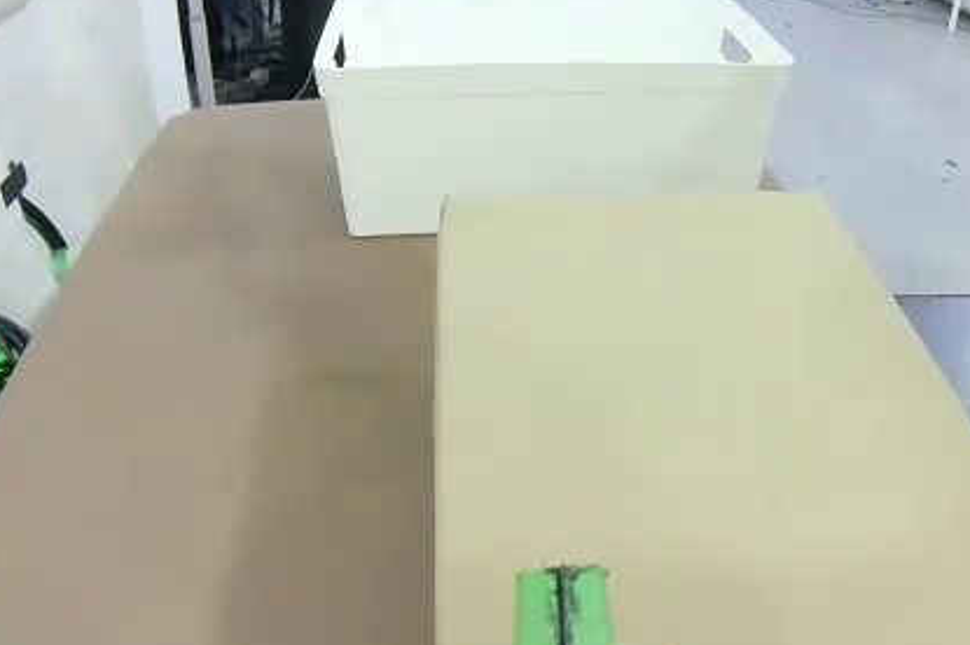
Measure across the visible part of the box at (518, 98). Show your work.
Physical size ≈ 33.1 cm
Edge pixels: (330, 110), (785, 83)
Size in pixels = √((785 − 330)² + (110 − 83)²) = 456 px
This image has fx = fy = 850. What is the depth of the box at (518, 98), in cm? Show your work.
Depth = focal length × physical size / size in pixels = 850 × 33.1 / 456 = 61.7 cm
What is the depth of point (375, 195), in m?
0.623
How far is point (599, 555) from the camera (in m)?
0.275
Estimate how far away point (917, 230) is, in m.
2.667
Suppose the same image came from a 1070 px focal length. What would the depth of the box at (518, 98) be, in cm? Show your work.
Depth = focal length × physical size / size in pixels = 1070 × 33.1 / 456 = 77.7 cm
